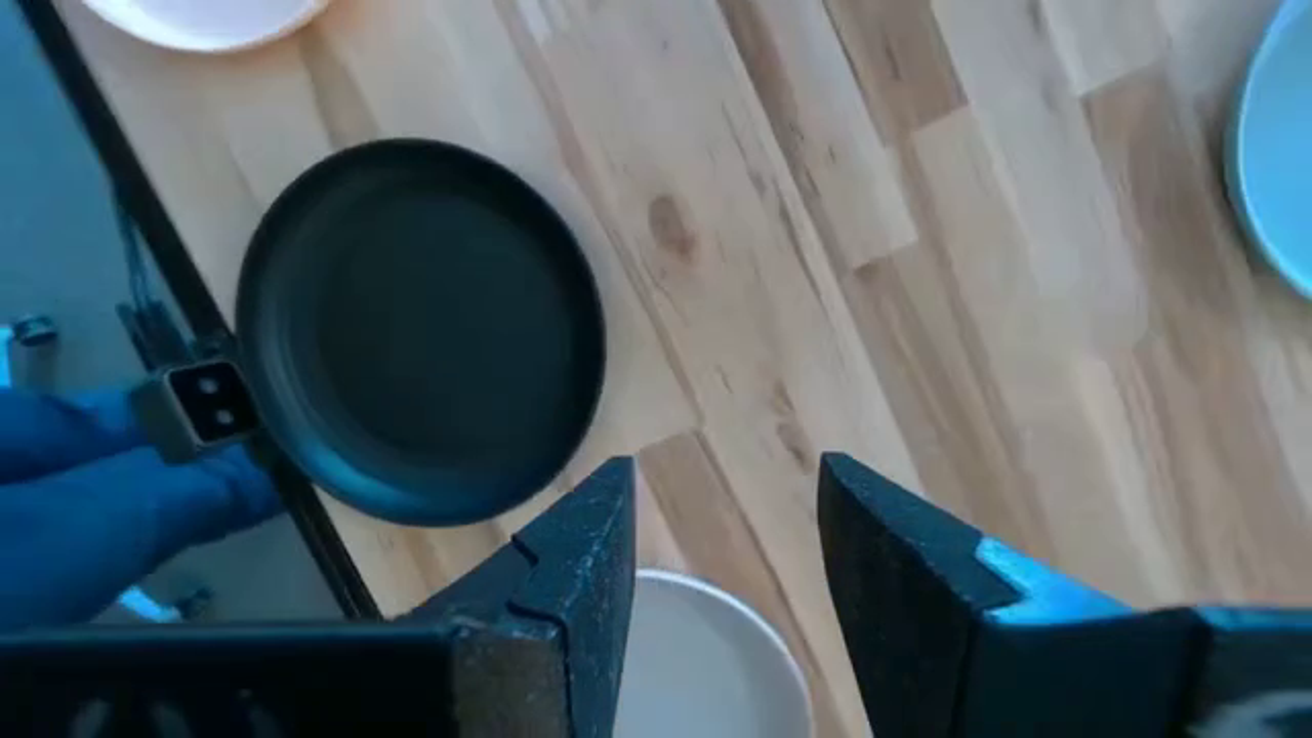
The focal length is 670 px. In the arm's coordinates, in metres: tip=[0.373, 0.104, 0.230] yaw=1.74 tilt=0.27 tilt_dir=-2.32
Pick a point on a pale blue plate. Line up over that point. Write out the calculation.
Pale blue plate: pixel (1267, 156)
Spot straight below the gripper: (766, 341)
Error right in the image ≈ 0.222 m
Error up in the image ≈ 0.089 m
Image right, in the arm's axes = (cos(yaw), sin(yaw)) = (cos(1.74), sin(1.74)) = (-0.168, 0.986)
Image up, in the arm's axes = (-sin(yaw), cos(yaw)) = (-0.986, -0.168)
Move = error right · image right + error up · image up = 0.222 · (-0.168, 0.986) + 0.089 · (-0.986, -0.168) = (-0.125, 0.204) m
Goal = tip + move = (0.373, 0.104) + (-0.125, 0.204) = (0.248, 0.308) m
Distance to move = √((-0.125)² + 0.204²) = 0.239 m
Lined up before the move (within 0.02 m)? 0.239 ≥ 0.02, so no
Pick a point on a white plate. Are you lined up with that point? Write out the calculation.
White plate: pixel (201, 33)
Spot straight below the gripper: (766, 341)
Error right in the image ≈ -0.290 m
Error up in the image ≈ 0.155 m
Image right, in the arm's axes = (cos(yaw), sin(yaw)) = (cos(1.74), sin(1.74)) = (-0.168, 0.986)
Image up, in the arm's axes = (-sin(yaw), cos(yaw)) = (-0.986, -0.168)
Move = error right · image right + error up · image up = -0.290 · (-0.168, 0.986) + 0.155 · (-0.986, -0.168) = (-0.104, -0.312) m
Goal = tip + move = (0.373, 0.104) + (-0.104, -0.312) = (0.269, -0.208) m
Distance to move = √((-0.104)² + (-0.312)²) = 0.329 m
Lined up (within 0.02 m)? 0.329 ≥ 0.02, so no
